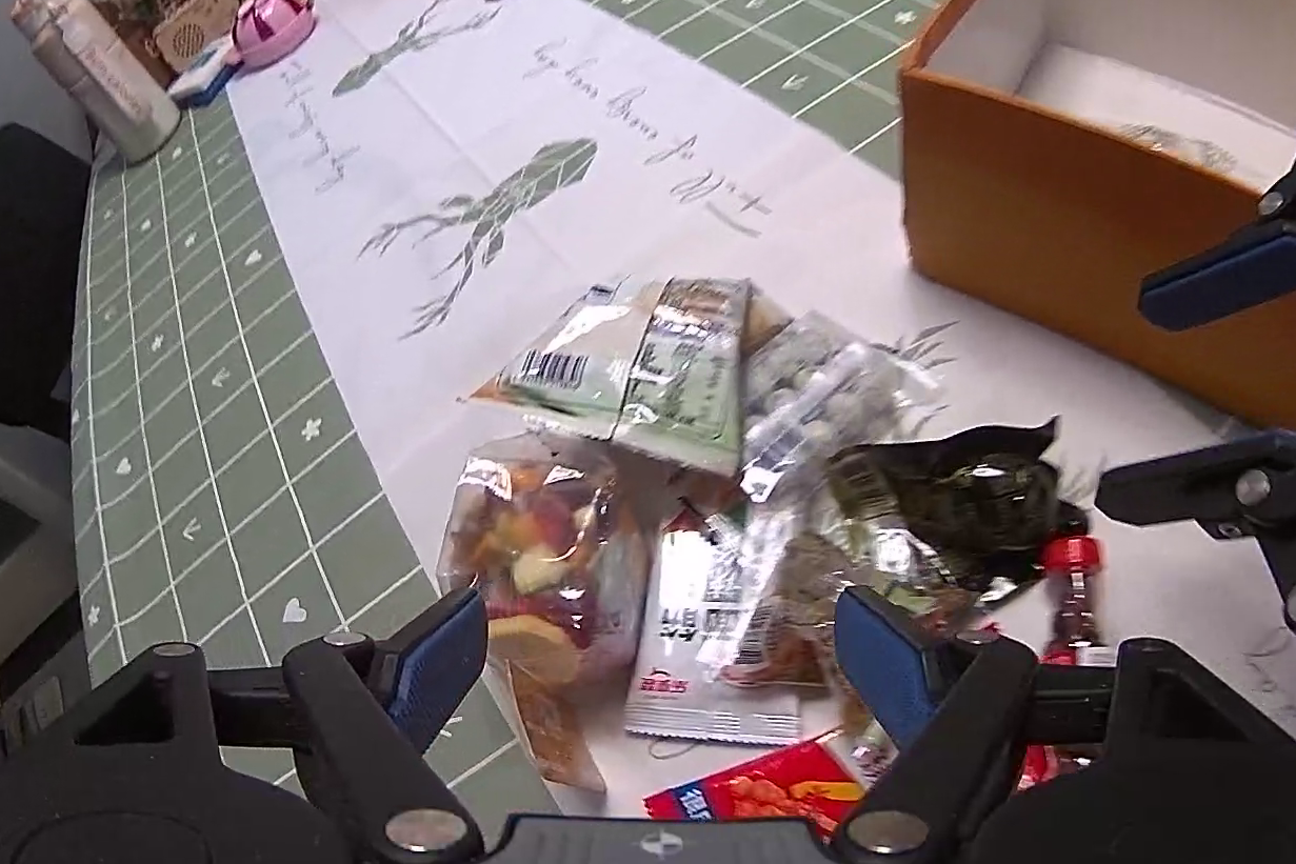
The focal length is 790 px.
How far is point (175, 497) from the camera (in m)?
0.415
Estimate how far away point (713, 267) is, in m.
0.386
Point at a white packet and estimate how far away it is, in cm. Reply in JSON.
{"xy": [700, 640], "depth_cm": 28.6}
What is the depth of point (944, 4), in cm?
26.8
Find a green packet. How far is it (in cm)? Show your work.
Position in the image: (648, 363)
Edges: (512, 362), (741, 379)
Size in the image = sqrt((741 - 512)^2 + (379 - 362)^2) = 230 px
Real size: about 8.9 cm
Distance = focal length * real size / size in the image = 790 * 8.9 / 230 = 30.6 cm
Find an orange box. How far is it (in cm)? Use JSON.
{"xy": [1078, 238], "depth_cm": 26.4}
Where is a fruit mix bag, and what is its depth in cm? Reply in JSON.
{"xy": [542, 555], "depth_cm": 26.1}
